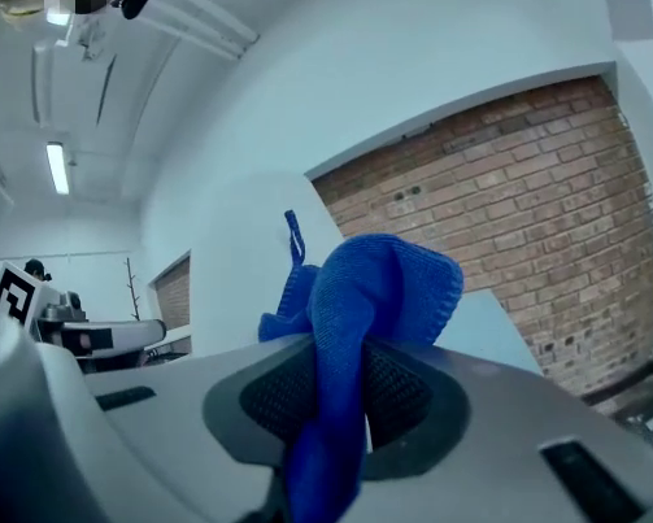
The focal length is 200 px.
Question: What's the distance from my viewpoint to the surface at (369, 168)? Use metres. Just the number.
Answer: 0.790

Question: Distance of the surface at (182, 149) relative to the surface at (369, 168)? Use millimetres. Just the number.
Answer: 2051

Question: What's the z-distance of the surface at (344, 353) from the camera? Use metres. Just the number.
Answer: 0.096

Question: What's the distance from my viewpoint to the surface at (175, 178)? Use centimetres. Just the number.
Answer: 172.6

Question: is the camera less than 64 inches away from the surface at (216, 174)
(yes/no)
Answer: Yes

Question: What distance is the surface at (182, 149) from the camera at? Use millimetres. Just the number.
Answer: 1619

